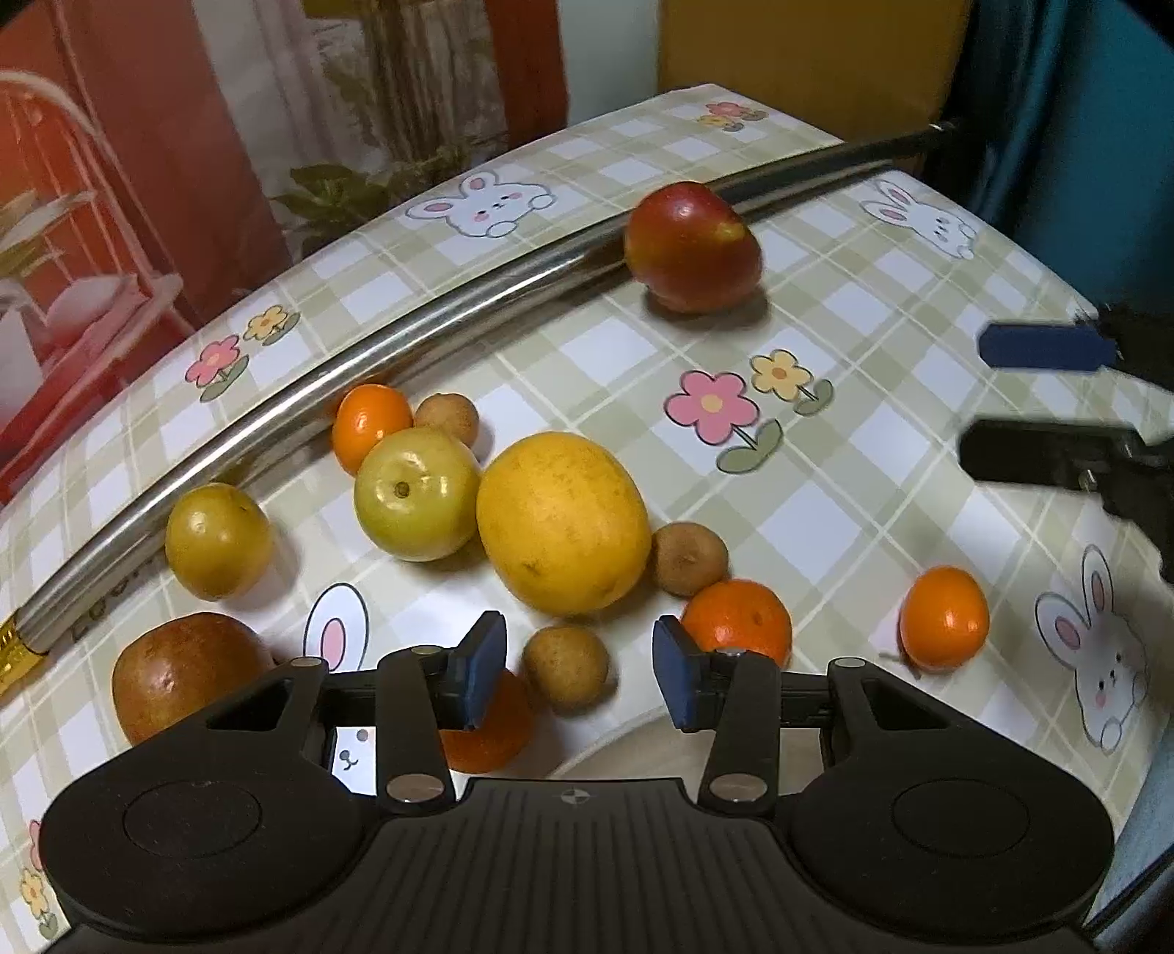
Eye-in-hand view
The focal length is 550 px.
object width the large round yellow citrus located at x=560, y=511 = 4.9 cm
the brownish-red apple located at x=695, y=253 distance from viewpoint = 21.5 cm
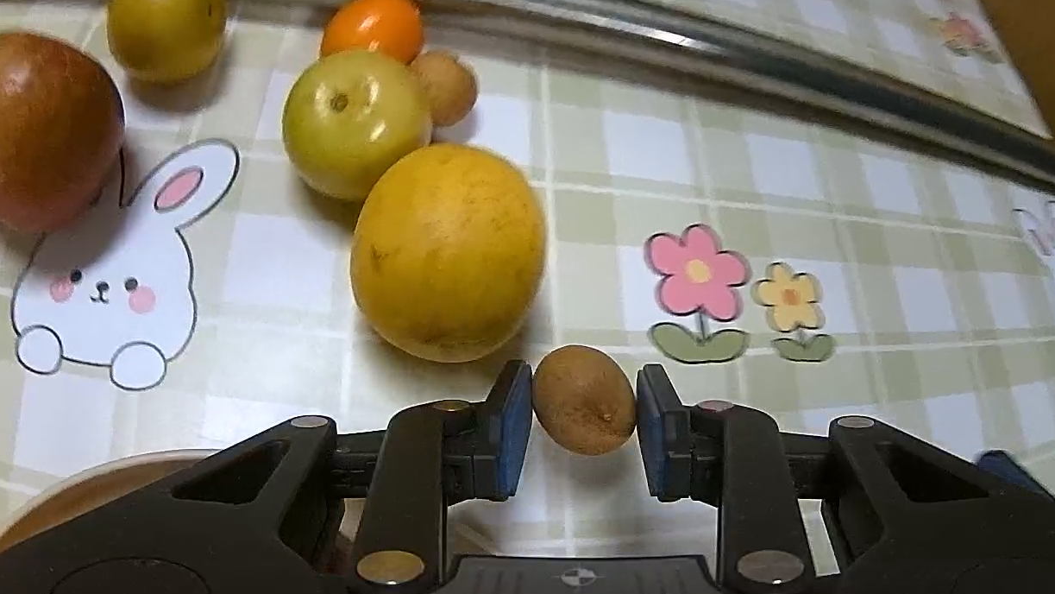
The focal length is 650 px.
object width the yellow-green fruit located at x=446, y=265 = 5.0 cm
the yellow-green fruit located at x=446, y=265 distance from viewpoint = 15.3 cm
